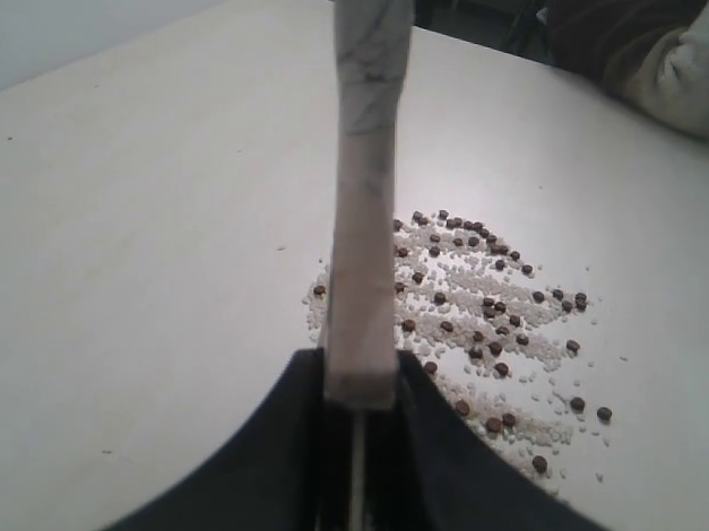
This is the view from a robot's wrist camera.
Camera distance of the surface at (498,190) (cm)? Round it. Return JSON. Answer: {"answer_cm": 49}
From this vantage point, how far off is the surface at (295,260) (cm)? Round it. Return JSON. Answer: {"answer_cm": 37}
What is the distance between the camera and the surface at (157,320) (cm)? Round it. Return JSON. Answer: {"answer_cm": 31}
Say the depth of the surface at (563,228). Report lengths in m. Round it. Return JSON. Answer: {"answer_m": 0.46}
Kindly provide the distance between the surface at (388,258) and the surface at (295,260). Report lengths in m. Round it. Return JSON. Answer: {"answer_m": 0.28}
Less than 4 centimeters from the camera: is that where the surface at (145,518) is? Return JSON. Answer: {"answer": false}
